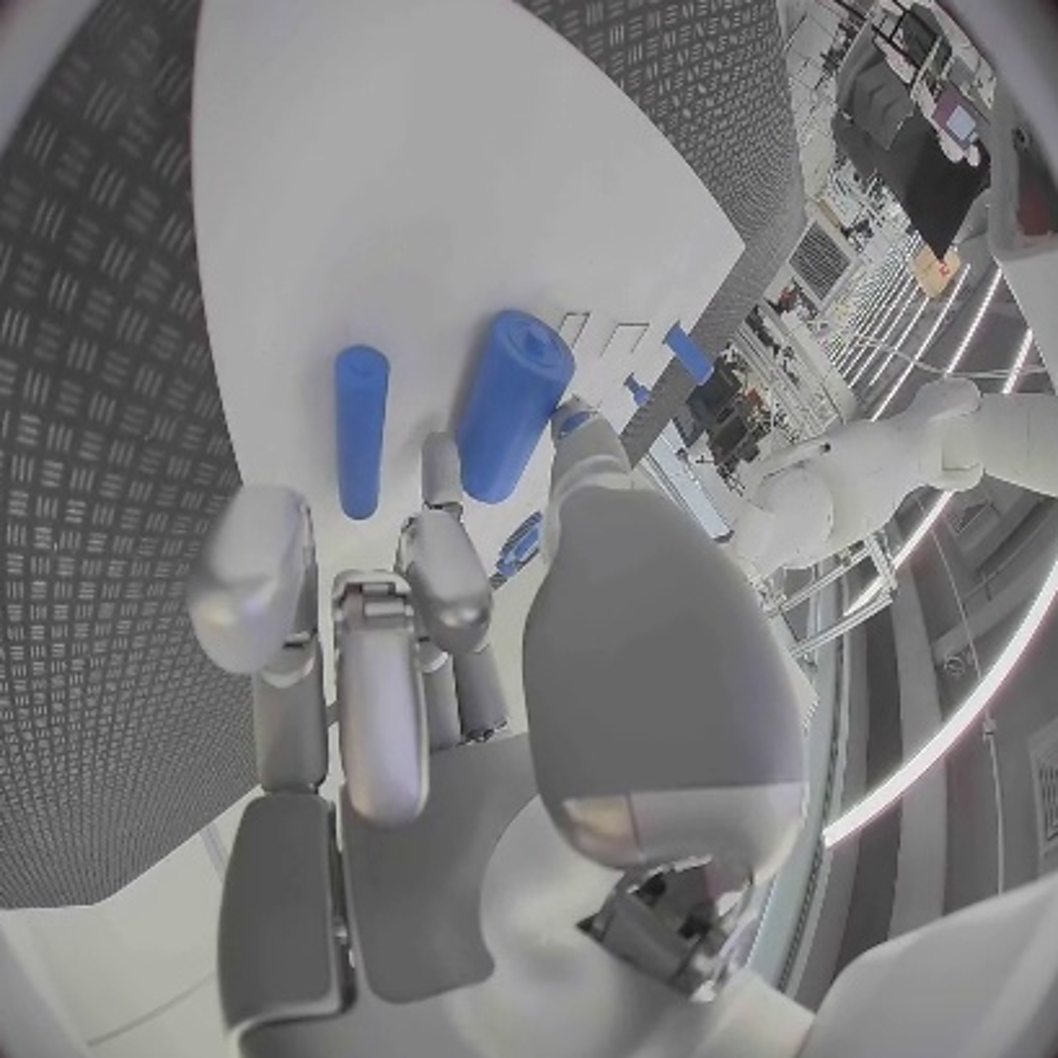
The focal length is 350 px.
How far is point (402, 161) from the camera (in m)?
0.057
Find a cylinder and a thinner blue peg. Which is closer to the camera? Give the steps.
Cylinder: at (510, 407), depth ~ 11.6 cm
Thinner blue peg: at (363, 430), depth ~ 8.7 cm
Compare the depths: 8.7 < 11.6
Closer to the camera: thinner blue peg
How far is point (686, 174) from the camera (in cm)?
12.2
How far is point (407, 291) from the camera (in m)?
0.083
